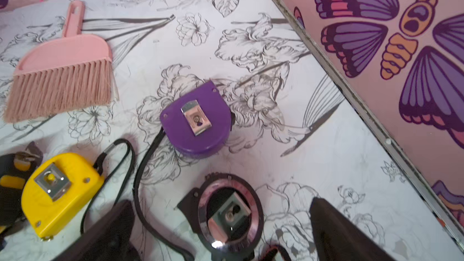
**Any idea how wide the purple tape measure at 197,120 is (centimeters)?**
6.5 centimeters

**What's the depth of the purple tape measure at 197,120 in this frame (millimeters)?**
186 millimeters

